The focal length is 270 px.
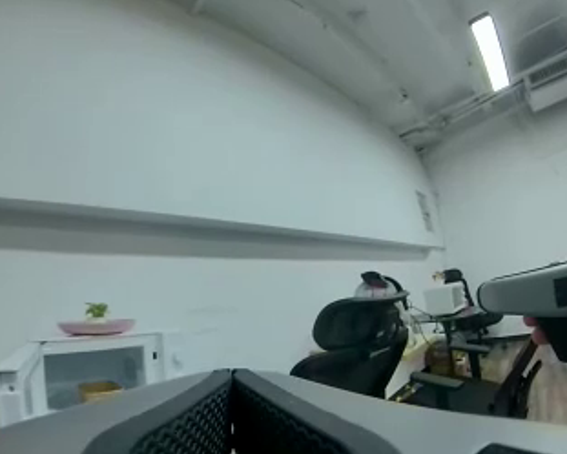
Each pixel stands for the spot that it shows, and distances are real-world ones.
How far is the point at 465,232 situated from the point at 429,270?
0.88 meters

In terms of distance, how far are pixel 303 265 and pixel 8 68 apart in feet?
6.48

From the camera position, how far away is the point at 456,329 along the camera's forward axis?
3.54m

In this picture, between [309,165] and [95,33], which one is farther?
[309,165]

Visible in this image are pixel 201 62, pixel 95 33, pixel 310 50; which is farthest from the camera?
pixel 310 50

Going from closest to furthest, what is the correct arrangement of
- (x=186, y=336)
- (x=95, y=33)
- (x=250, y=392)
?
1. (x=250, y=392)
2. (x=186, y=336)
3. (x=95, y=33)

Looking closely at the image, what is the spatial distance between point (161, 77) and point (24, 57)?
69.7cm

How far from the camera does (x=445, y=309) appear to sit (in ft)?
8.06

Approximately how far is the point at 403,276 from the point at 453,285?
23.51 inches

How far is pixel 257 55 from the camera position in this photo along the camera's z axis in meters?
1.99

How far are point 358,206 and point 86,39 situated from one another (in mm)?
2212

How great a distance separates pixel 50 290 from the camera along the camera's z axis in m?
0.81

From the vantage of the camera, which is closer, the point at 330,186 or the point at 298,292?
the point at 298,292

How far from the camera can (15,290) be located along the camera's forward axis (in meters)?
0.72

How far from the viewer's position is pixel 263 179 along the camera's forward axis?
1.59 meters

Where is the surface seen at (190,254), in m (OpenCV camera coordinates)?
(-0.459, 0.138, 1.304)

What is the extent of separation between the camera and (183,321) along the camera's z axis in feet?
3.88

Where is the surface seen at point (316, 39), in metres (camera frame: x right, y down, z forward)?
(0.337, -1.635, 2.169)

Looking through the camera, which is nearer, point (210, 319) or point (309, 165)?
point (210, 319)

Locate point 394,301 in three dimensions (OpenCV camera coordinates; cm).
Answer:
(33.1, 21.7, 78.9)

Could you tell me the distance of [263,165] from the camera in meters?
1.63

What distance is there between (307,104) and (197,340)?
6.520ft

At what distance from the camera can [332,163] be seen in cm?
222.3
